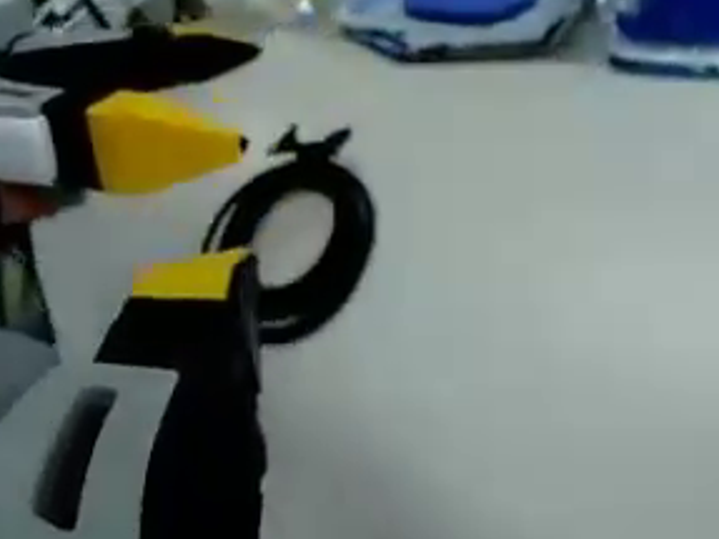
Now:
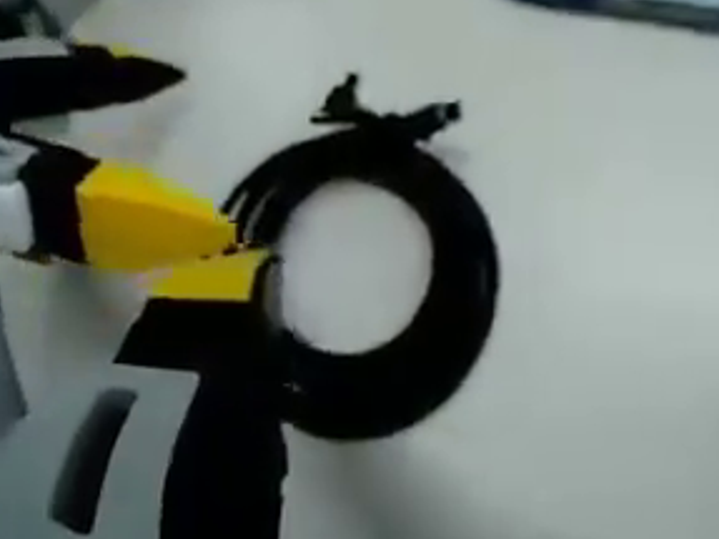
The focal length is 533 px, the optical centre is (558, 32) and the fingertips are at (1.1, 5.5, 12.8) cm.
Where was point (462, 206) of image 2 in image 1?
[356, 199]
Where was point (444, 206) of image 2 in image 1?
[345, 200]
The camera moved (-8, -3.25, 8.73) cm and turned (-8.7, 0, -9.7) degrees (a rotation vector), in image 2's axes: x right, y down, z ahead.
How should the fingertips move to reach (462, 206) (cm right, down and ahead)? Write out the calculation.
Same point in image 1: (356, 199)
Lens distortion: significant, but it mostly cancels in the depth
Corrected for the turn = (356, 199) rotated by (8.7, 0, 9.7) degrees = (344, 79)
Shift in y = 79 - 206 = -127 px
Pixels from centre = 79 - 32 = 47 px
Depth = (focal length · move down - pixels from centre · move ahead) / shift = (533 · (-3.25) - 47 · 8.73) / (-127) = (-1732.25 - 410.31) / (-127) = -2142.56 / (-127) = 16.9 cm
Right of the camera ≈ -3.2 cm
Down from the camera ≈ 5.8 cm
From the fingertips = (right, down, depth) - fingertips = (-3.2, 5.8, 16.9) - (1.1, 5.5, 12.8) = (-4.3, 0.3, 4.1) cm
If I closed now, would that point be between the fingertips? no
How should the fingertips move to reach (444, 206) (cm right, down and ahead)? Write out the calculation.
Same point in image 1: (345, 200)
Lens distortion: significant, but it mostly cancels in the depth
Corrected for the turn = (345, 200) rotated by (8.7, 0, 9.7) degrees = (334, 78)
Shift in y = 78 - 206 = -128 px
Pixels from centre = 78 - 32 = 46 px
Depth = (focal length · move down - pixels from centre · move ahead) / shift = (533 · (-3.25) - 46 · 8.73) / (-128) = (-1732.25 - 401.58) / (-128) = -2133.83 / (-128) = 16.7 cm
Right of the camera ≈ -3.8 cm
Down from the camera ≈ 5.7 cm
From the fingertips = (right, down, depth) - fingertips = (-3.8, 5.7, 16.7) - (1.1, 5.5, 12.8) = (-4.9, 0.2, 3.9) cm
If I closed now, would that point be between the fingertips? no
